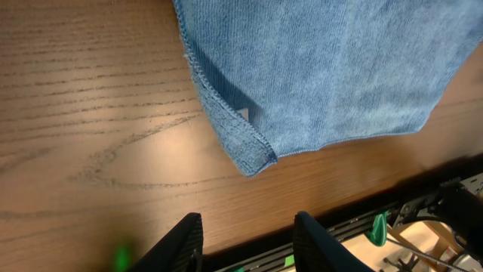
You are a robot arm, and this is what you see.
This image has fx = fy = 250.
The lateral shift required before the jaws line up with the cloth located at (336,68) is 8 centimeters right.
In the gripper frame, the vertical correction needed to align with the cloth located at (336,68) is 3 centimeters up.
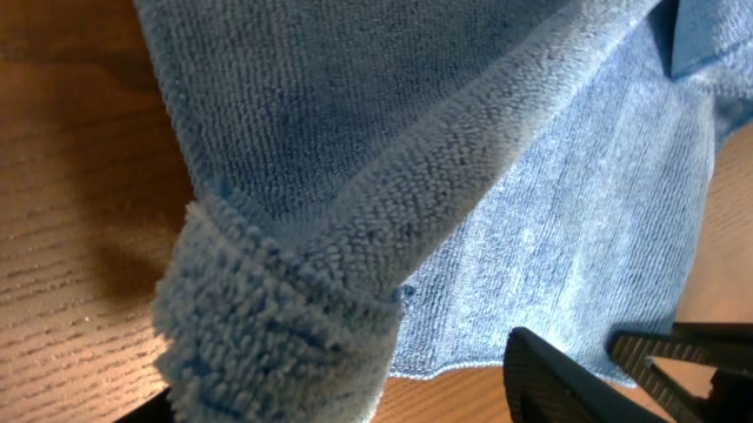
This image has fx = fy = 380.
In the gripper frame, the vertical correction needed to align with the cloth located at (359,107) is 5 centimeters up.
